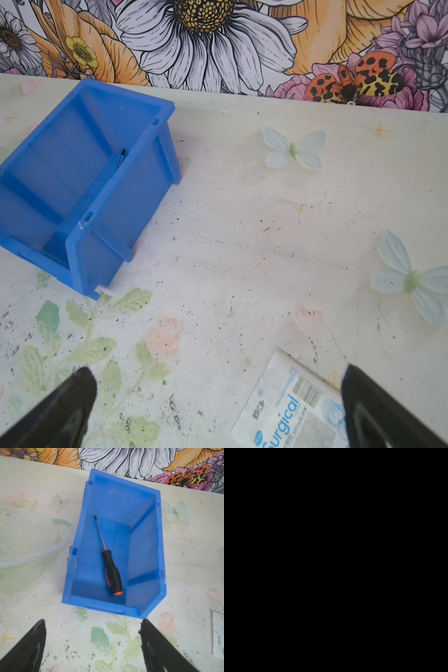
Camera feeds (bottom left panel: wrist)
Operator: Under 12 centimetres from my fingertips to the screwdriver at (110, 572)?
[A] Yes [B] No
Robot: B
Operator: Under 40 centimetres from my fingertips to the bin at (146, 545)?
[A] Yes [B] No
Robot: A
